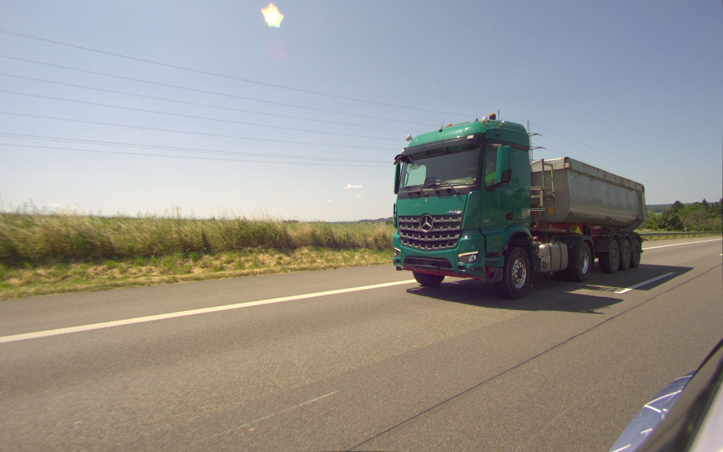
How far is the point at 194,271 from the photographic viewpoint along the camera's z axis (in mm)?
11819

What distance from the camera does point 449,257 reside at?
24.4ft

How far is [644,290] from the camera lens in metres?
8.72

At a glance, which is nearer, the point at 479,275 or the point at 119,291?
the point at 479,275

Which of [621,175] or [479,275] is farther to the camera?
[621,175]

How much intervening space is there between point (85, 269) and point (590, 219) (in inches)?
568

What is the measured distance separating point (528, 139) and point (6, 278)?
12.7m

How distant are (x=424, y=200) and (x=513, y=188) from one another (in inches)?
71.5

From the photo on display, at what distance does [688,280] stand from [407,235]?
319 inches

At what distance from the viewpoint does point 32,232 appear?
33.8 ft

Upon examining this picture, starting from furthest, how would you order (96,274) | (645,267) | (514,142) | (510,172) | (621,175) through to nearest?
(645,267) > (621,175) > (96,274) > (514,142) > (510,172)

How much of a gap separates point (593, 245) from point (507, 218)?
183 inches

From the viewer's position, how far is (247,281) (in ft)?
31.6

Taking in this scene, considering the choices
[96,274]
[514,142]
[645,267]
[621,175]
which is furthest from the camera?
[645,267]

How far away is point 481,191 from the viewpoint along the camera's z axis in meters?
7.10

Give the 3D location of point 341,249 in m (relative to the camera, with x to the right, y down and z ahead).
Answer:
(-0.69, 1.21, 16.92)

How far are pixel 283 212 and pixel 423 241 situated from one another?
8.63 m

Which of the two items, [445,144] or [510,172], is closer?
[510,172]

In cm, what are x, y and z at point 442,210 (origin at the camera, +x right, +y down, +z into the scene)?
(175, -21, 765)

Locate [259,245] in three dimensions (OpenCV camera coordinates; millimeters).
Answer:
(-3773, 872, 14540)

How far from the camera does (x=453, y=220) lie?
7468mm

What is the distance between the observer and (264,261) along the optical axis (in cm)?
1349

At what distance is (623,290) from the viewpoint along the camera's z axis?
8782mm
